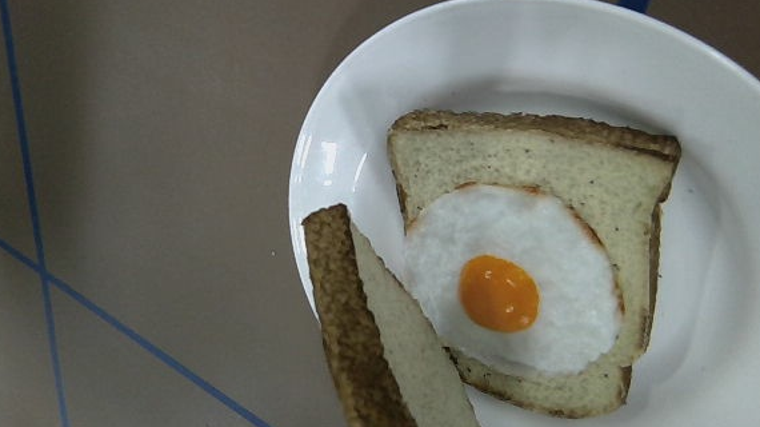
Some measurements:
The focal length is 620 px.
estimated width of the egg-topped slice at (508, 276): 9 cm.
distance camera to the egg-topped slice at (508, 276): 25 cm.
